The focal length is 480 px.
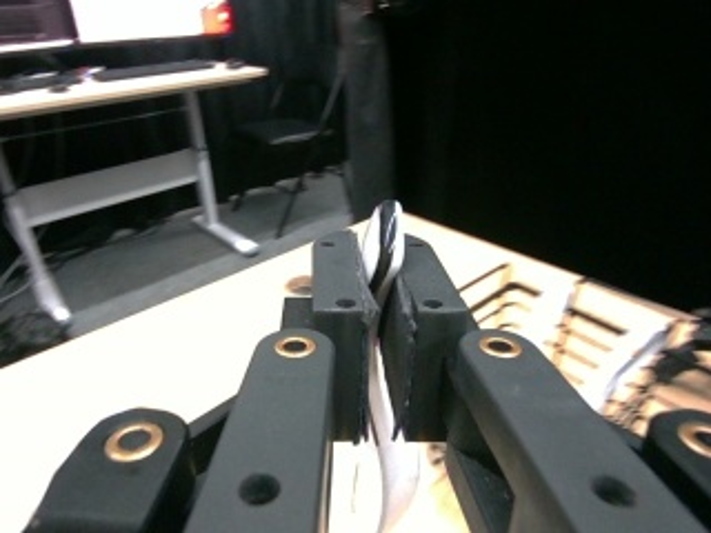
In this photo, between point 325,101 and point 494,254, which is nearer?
point 494,254

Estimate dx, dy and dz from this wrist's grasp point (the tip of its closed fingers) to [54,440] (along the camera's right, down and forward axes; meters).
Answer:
(-0.251, 0.142, 0.269)

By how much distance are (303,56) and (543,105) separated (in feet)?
5.41

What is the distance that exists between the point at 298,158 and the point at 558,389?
9.028ft

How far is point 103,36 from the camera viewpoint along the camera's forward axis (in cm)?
174.3

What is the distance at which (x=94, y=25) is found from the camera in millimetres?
1714

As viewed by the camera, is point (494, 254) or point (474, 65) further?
point (474, 65)

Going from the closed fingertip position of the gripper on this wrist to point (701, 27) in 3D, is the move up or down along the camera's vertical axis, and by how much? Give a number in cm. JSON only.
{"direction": "up", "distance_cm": 41.8}

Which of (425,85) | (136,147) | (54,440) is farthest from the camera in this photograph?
(136,147)

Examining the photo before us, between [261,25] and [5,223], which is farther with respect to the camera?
[261,25]

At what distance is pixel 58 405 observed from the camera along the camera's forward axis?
16.33 inches

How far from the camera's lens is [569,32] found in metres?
1.05

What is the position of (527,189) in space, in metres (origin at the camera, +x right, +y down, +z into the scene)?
(0.439, -0.196, 1.259)

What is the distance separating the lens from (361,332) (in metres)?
0.08

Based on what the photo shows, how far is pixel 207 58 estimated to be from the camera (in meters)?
2.23

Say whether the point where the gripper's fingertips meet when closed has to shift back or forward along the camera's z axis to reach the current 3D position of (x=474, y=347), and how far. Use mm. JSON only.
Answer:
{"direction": "back", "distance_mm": 37}

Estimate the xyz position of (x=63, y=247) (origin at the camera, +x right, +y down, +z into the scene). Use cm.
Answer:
(-130.1, -8.4, 206.8)

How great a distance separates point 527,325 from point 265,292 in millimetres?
336

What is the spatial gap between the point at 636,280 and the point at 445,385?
46.02 inches

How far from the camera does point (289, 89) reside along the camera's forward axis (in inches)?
98.21

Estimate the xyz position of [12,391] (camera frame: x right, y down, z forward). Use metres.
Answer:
(-0.321, 0.117, 0.430)

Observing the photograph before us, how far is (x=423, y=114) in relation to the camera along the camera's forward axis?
1500mm

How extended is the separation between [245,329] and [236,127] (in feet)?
6.09

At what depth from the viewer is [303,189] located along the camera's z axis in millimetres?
2639

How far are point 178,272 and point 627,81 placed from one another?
162.6cm

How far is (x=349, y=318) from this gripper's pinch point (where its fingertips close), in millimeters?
32

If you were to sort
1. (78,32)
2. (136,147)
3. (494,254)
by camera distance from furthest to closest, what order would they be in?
1. (136,147)
2. (78,32)
3. (494,254)
